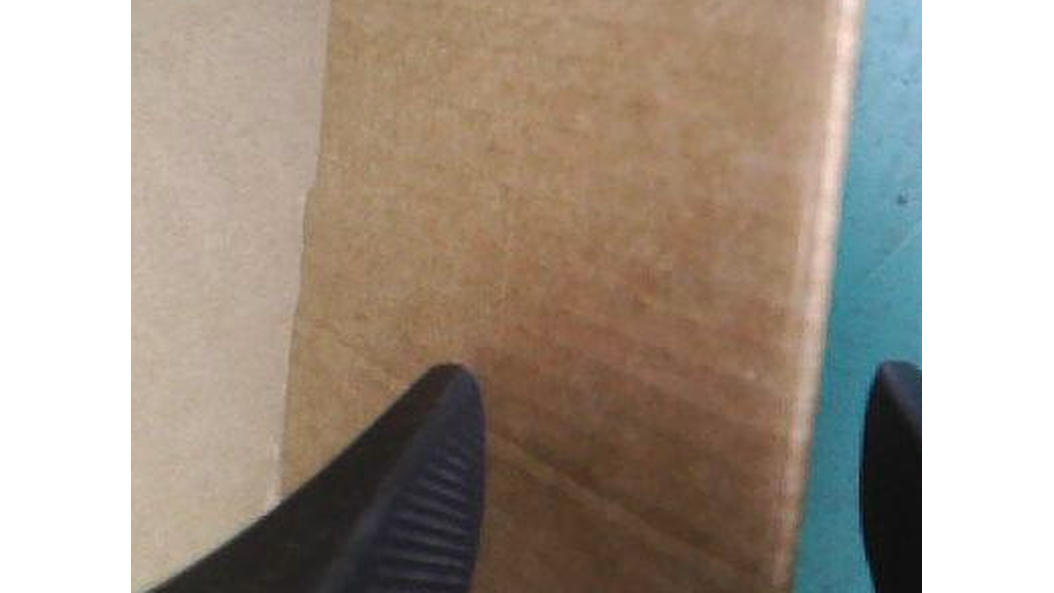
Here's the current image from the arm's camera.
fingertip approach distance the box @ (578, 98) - 1.4 cm
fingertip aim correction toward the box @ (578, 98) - 1.1 cm left, 3.9 cm up
